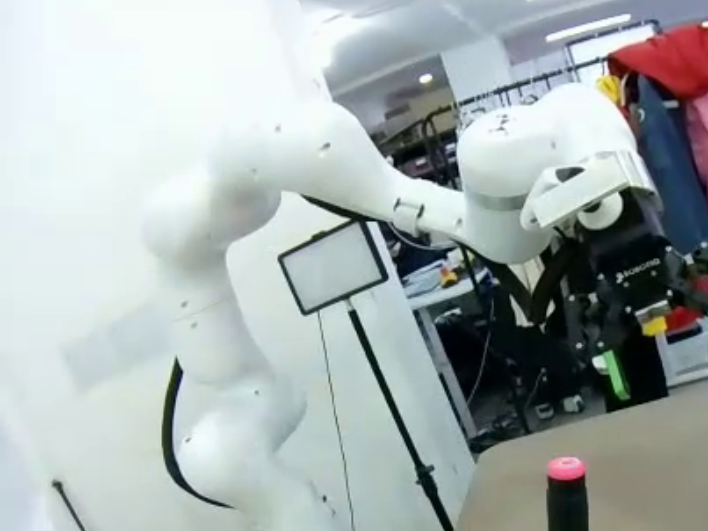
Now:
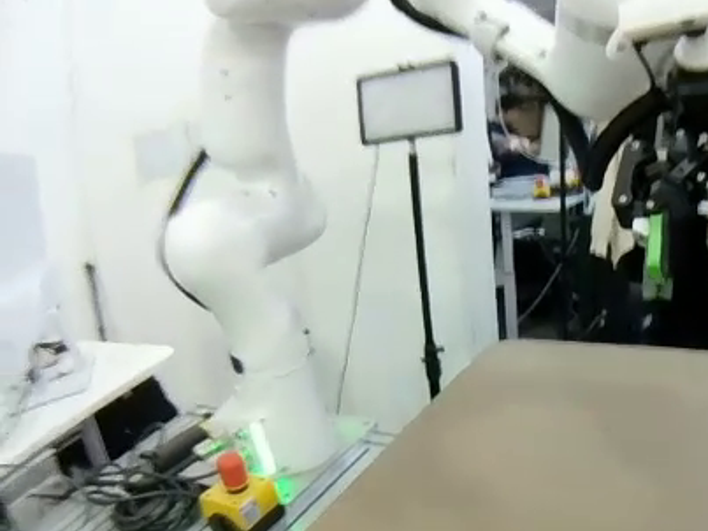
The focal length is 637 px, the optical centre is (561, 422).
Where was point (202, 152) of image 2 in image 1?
[176, 372]
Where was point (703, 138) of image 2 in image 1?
[619, 276]
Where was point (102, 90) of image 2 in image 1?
[16, 314]
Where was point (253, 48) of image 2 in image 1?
[201, 275]
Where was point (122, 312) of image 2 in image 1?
[103, 517]
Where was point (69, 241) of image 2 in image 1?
[30, 466]
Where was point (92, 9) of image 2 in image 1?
out of view
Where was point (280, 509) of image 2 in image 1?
out of view
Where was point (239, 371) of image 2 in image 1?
out of view
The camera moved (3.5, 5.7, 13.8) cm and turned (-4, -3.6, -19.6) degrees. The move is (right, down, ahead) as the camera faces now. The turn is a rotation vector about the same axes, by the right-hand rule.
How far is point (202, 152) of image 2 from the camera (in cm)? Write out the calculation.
Match in image 1: (176, 372)
Lens distortion: too large to triangulate
Depth by eye ~ 74.8 cm
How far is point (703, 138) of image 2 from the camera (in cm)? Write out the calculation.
Match in image 1: (619, 276)
Lens distortion: too large to triangulate
Depth by eye ~ 39.2 cm
